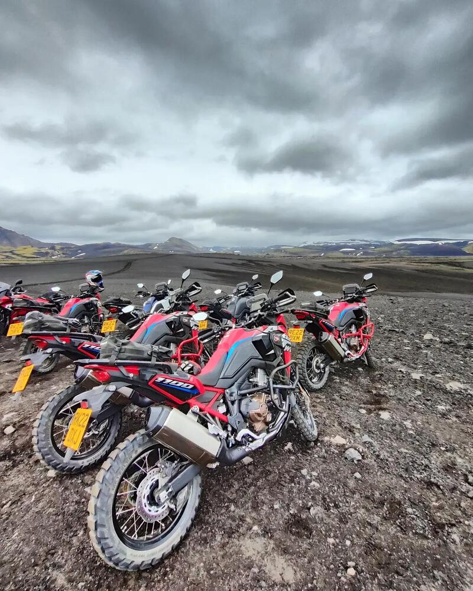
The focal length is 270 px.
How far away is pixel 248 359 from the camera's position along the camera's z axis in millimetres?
3240

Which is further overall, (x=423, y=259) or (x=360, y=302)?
(x=423, y=259)

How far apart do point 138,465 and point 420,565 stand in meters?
2.37

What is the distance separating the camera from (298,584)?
202cm

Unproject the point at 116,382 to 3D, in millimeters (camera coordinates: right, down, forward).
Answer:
(-1077, 776, 2432)

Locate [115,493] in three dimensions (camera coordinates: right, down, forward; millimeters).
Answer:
(-896, 1465, 2012)

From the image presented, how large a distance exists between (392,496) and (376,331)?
5900mm

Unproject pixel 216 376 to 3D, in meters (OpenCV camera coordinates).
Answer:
(-0.22, 0.88, 2.98)

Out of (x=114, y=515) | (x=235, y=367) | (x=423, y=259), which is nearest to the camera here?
(x=114, y=515)

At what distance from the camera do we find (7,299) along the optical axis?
6500 mm

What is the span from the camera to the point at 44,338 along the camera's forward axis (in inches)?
153

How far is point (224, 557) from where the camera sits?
86.6 inches

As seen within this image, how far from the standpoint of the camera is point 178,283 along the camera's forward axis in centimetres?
2030

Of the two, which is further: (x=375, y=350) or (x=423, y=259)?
(x=423, y=259)

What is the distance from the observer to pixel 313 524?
2447 mm

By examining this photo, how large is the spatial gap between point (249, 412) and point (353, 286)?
4905 millimetres

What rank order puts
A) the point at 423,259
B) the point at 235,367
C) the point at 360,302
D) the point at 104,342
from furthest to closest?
the point at 423,259 > the point at 360,302 > the point at 235,367 > the point at 104,342

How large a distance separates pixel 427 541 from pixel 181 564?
2.05m

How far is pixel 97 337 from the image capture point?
4586 millimetres

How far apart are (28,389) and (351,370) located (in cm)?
614

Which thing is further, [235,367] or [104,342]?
[235,367]

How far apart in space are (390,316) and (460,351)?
3316 millimetres

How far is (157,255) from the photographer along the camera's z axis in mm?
52938
